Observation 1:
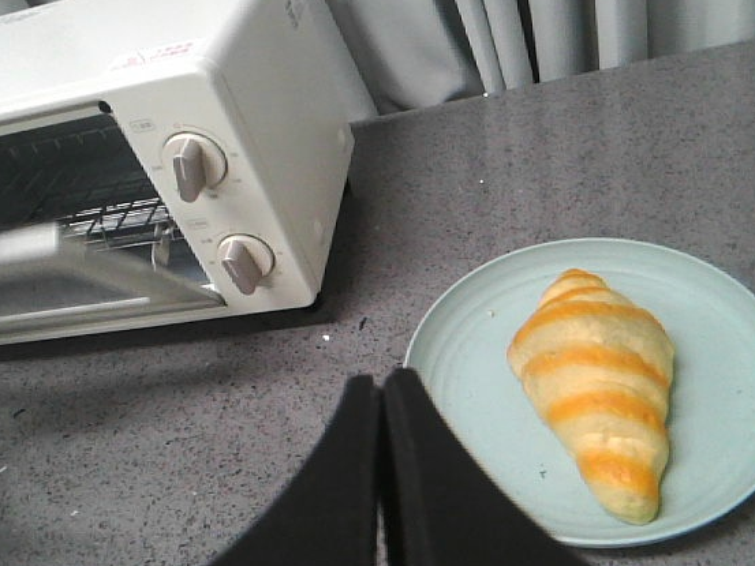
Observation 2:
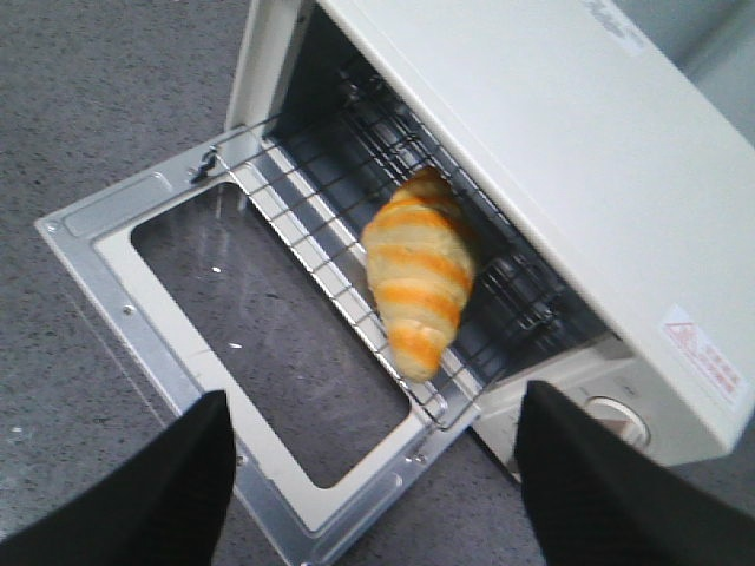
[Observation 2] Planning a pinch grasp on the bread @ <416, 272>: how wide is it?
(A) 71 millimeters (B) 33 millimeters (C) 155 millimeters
A
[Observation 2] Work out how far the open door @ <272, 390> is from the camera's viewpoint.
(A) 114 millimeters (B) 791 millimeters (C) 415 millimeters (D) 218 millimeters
C
